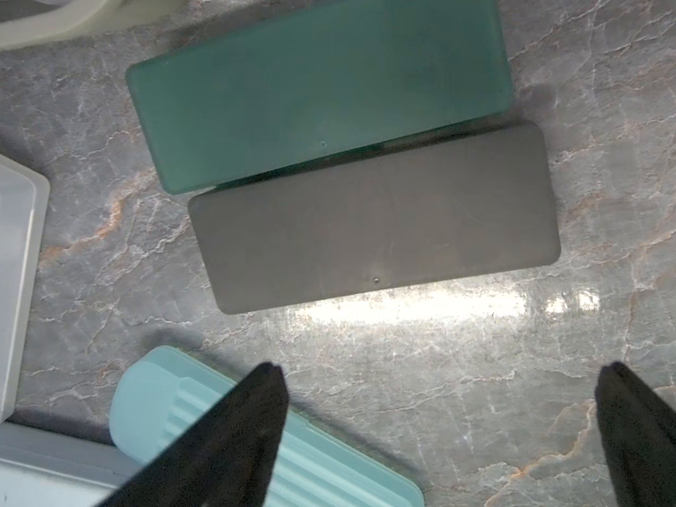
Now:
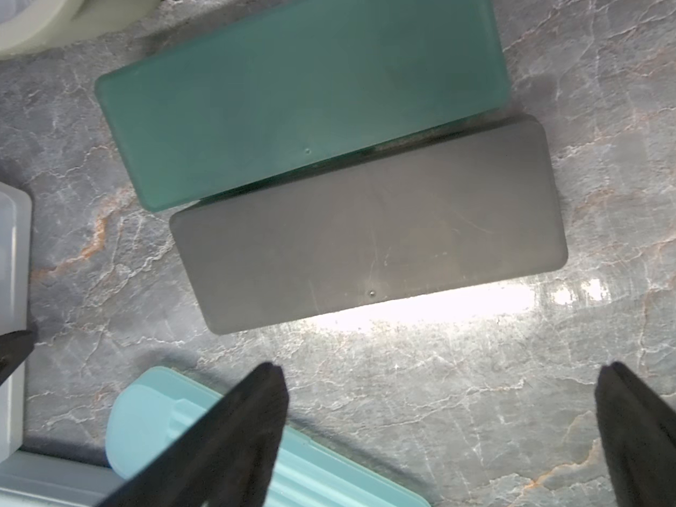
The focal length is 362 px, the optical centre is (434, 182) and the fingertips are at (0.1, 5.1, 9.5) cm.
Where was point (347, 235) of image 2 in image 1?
[356, 224]
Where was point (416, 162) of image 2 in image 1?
[423, 159]
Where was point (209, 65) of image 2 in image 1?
[236, 60]
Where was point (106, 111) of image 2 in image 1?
[135, 97]
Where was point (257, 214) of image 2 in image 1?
[272, 202]
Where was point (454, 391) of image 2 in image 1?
[448, 380]
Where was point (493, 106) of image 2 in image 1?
[496, 111]
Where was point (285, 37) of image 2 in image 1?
[308, 37]
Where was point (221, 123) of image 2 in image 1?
[243, 114]
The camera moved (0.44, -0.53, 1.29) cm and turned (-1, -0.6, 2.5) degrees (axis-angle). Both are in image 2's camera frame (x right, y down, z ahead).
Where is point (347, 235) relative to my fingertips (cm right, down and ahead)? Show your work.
Same point in image 1: (356, 224)
Lens distortion: small
Without the rotation = (356, 224) rotated by (1, 0.6, -2.5) degrees = (362, 221)
Disparity in x = 362 - 347 = 15 px
Pixels from centre = 362 - 434 = -72 px
Depth = (focal length * move right - pixels from centre * move ahead) / disparity = (362 * 0.44 - (-72) * 1.29) / 15 = (159.28 - (-92.88)) / 15 = 252.16 / 15 = 16.8 cm
Right of the camera ~ -4.0 cm
Down from the camera ~ 2.3 cm
Offset = (right, down, depth) - fingertips = (-4.0, 2.3, 16.8) - (0.1, 5.1, 9.5) = (-4.1, -2.8, 7.3) cm
Would closing now pinch that exact spot? no
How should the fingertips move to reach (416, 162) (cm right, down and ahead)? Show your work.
Same point in image 1: (423, 159)
Lens distortion: small
Without the rotation = (423, 159) rotated by (1, 0.6, -2.5) degrees = (426, 153)
Disparity in x = 426 - 416 = 10 px
Pixels from centre = 426 - 434 = -8 px
Depth = (focal length * move right - pixels from centre * move ahead) / disparity = (362 * 0.44 - (-8) * 1.29) / 10 = (159.28 - (-10.32)) / 10 = 169.6 / 10 = 17.0 cm
Right of the camera = (x - centre x) * depth / focal length = (416 - 434) * 17.0 / 362 = -0.8 cm
Down from the camera = (y - centre y) * depth / focal length = (162 - 182) * 17.0 / 362 = -0.9 cm
Offset = (right, down, depth) - fingertips = (-0.8, -0.9, 17.0) - (0.1, 5.1, 9.5) = (-0.9, -6.0, 7.5) cm
Would closing now pinch that exact spot? no
